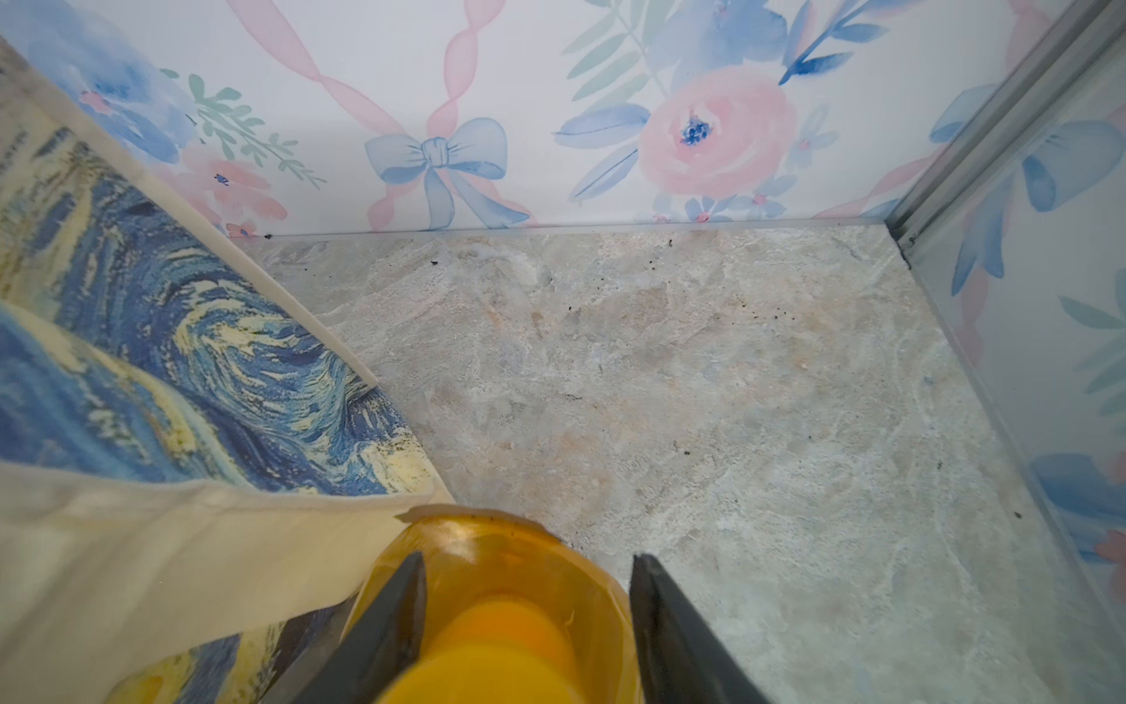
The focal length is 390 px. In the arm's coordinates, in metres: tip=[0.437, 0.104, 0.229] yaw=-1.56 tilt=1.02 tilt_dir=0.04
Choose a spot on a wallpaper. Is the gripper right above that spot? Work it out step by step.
Wallpaper: pixel (349, 115)
Where the gripper would land: (555, 603)
Gap right in the picture ≈ -0.189 m
Gap up in the picture ≈ 0.369 m
Picture right, in the arm's axes = (cos(yaw), sin(yaw)) = (cos(-1.56), sin(-1.56)) = (0.011, -1.000)
Picture up, in the arm's axes = (-sin(yaw), cos(yaw)) = (1.000, 0.011)
Move = gap right × picture right + gap up × picture up = -0.189 × (0.011, -1.000) + 0.369 × (1.000, 0.011) = (0.367, 0.193) m
Goal = tip + move = (0.437, 0.104) + (0.367, 0.193) = (0.804, 0.297) m
Distance to move = √(0.367² + 0.193²) = 0.415 m
Lined up (within 0.02 m)? 0.415 ≥ 0.02, so no
